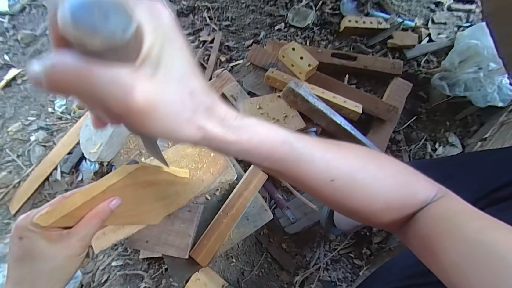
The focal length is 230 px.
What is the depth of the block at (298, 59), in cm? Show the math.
Endpoints: (283, 46), (312, 74)
Real size ≈ 11.8 cm
Apparent size = √((312 - 283)² + (74 - 46)²) = 40 px
Depth = focal length × real size / apparent size = 230 × 11.8 / 40 = 67.8 cm
